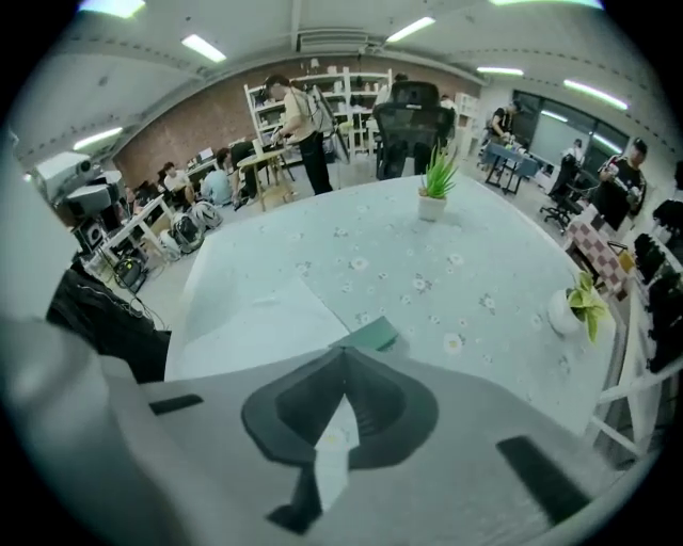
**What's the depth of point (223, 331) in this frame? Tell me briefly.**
Depth: 171 mm.

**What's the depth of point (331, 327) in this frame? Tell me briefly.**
Depth: 167 mm.

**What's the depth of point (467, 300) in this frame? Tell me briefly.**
Depth: 168 mm.

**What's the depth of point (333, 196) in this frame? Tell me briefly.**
Depth: 366 mm.

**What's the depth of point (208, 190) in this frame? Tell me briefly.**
Depth: 2074 mm.

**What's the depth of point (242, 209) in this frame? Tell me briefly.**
Depth: 2137 mm.

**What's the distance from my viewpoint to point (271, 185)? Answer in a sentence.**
It's 2606 mm away.

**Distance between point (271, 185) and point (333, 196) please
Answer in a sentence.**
I'd say 2900 mm.

